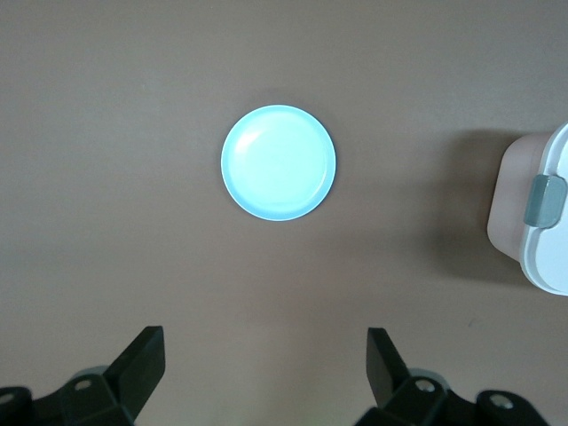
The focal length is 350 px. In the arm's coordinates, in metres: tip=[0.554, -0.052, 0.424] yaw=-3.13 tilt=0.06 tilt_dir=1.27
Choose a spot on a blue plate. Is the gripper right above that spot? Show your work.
Blue plate: at (279, 163)
Where the gripper would land: (285, 218)
Gap right in the image ≈ -0.009 m
Gap up in the image ≈ 0.089 m
Image right, in the arm's axes = (cos(yaw), sin(yaw)) = (cos(-3.13), sin(-3.13)) = (-1.000, -0.012)
Image up, in the arm's axes = (-sin(yaw), cos(yaw)) = (0.012, -1.000)
Move = gap right × image right + gap up × image up = -0.009 × (-1.000, -0.012) + 0.089 × (0.012, -1.000) = (0.010, -0.089) m
Goal = tip + move = (0.554, -0.052) + (0.010, -0.089) = (0.564, -0.141) m
Length of the move = √(0.010² + (-0.089)²) = 0.090 m
Lined up (within 0.02 m)? 0.090 ≥ 0.02, so no
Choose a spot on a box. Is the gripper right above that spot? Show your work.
Box: at (532, 213)
Where the gripper would land: (285, 218)
Gap right in the image ≈ 0.314 m
Gap up in the image ≈ 0.021 m
Image right, in the arm's axes = (cos(yaw), sin(yaw)) = (cos(-3.13), sin(-3.13)) = (-1.000, -0.012)
Image up, in the arm's axes = (-sin(yaw), cos(yaw)) = (0.012, -1.000)
Move = gap right × image right + gap up × image up = 0.314 × (-1.000, -0.012) + 0.021 × (0.012, -1.000) = (-0.314, -0.025) m
Goal = tip + move = (0.554, -0.052) + (-0.314, -0.025) = (0.240, -0.077) m
Length of the move = √((-0.314)² + (-0.025)²) = 0.315 m
Lined up (within 0.02 m)? 0.315 ≥ 0.02, so no
